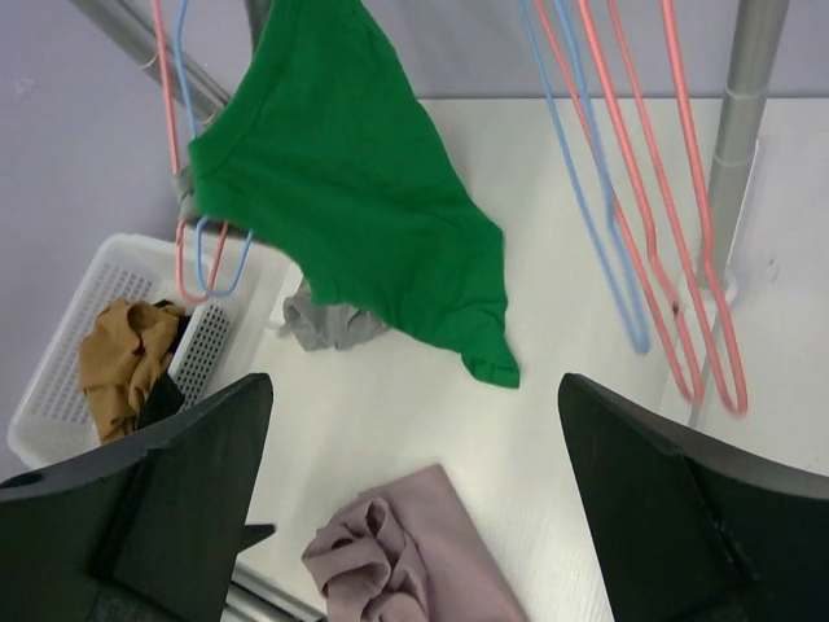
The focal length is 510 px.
From the look of it, the green garment at pixel (324, 158) is four hundred sixty-three millimetres from the camera.
The straight-line distance between the gripper tips and the mauve garment at pixel (402, 556) is four hundred forty-five millimetres.
To bring the tool in line with the green garment at pixel (324, 158), nudge it left.
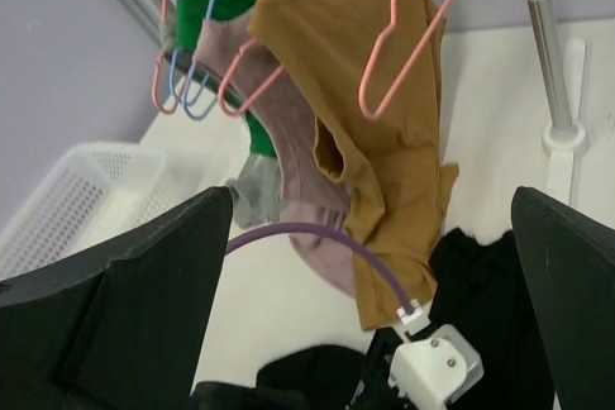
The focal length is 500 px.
From the look of it, the black garment at pixel (481, 296) is five hundred thirty-five millimetres from the camera.
To bring the tool in line with the black garment at pixel (481, 296), nudge it right.
